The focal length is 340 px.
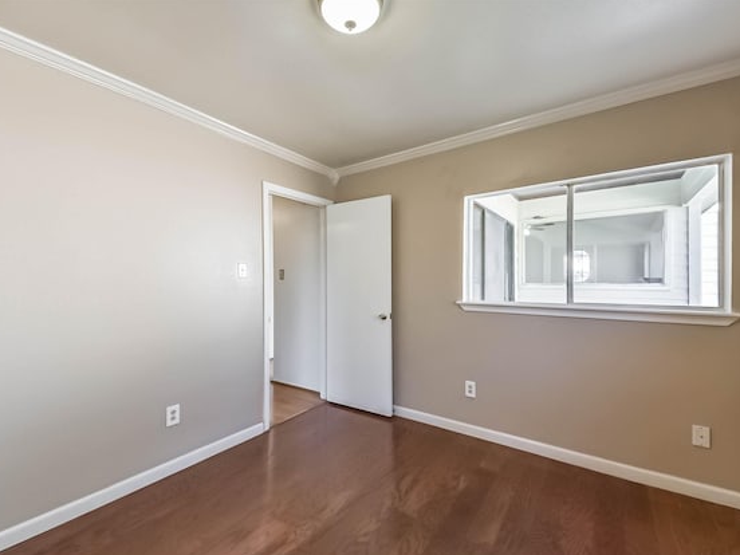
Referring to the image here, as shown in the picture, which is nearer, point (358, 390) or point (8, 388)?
point (8, 388)

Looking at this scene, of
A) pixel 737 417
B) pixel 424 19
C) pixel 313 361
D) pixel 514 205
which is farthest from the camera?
pixel 313 361

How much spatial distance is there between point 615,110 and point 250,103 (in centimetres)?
231

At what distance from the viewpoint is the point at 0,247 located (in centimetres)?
156

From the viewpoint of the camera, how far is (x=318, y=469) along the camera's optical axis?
2192mm

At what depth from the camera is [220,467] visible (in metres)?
2.24

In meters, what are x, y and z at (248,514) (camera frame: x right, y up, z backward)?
(-0.64, -1.25, -1.78)

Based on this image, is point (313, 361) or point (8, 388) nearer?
point (8, 388)

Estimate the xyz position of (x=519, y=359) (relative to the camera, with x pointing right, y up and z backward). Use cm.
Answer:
(109, -60, -246)

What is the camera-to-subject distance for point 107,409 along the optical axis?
1.88m

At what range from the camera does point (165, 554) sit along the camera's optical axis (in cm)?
152

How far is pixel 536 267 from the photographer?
8.90 ft

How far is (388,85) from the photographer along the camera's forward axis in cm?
199

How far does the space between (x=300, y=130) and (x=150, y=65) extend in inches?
39.3

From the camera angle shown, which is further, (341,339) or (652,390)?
(341,339)

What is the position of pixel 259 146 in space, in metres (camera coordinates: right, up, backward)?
(-0.89, 1.05, -2.73)

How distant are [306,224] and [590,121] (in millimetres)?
2684

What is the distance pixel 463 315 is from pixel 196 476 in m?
2.16

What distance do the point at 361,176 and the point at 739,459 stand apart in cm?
324

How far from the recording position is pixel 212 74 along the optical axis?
6.21 feet

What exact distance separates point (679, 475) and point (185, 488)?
9.43 feet

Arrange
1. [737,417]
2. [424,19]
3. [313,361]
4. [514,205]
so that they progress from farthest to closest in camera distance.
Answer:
1. [313,361]
2. [514,205]
3. [737,417]
4. [424,19]

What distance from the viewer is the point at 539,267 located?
2.70m
